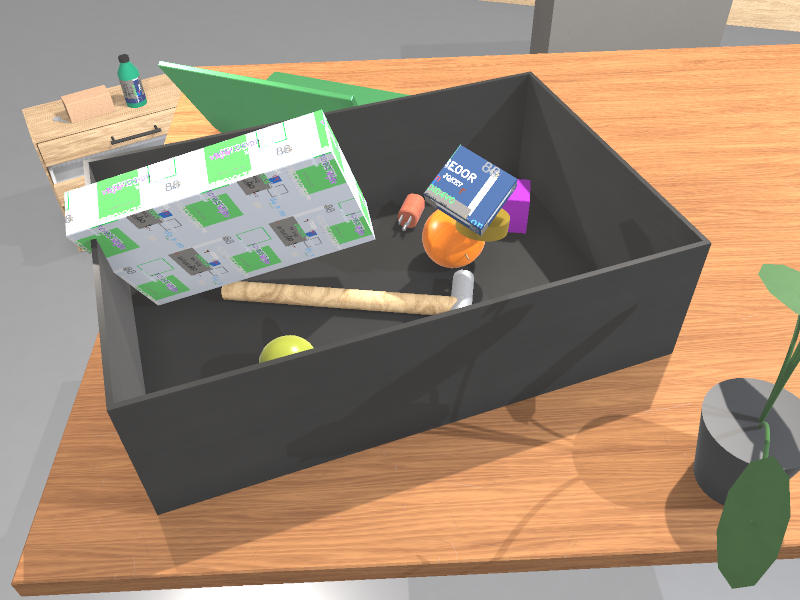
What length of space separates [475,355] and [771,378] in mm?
365

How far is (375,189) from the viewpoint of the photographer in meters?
1.06

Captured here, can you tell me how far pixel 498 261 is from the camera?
0.99 meters

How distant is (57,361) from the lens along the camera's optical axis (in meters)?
2.04

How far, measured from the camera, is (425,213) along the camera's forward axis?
1.07 m

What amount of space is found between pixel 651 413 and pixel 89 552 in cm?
59.5

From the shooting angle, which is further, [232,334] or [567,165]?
[567,165]

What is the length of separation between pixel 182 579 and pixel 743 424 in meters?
0.54

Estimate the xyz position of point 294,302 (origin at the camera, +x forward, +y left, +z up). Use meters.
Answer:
(0.925, 0.133, -0.003)

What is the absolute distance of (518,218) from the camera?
1.01 metres

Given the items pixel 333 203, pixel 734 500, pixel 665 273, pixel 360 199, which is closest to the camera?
pixel 734 500

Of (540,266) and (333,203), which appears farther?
(540,266)

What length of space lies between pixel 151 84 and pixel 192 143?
1.58 m

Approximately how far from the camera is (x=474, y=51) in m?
3.35

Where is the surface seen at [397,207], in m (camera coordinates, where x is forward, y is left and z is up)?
(1.082, 0.004, 0.136)

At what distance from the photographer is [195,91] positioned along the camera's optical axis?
1113mm

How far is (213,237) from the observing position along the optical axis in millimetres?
826
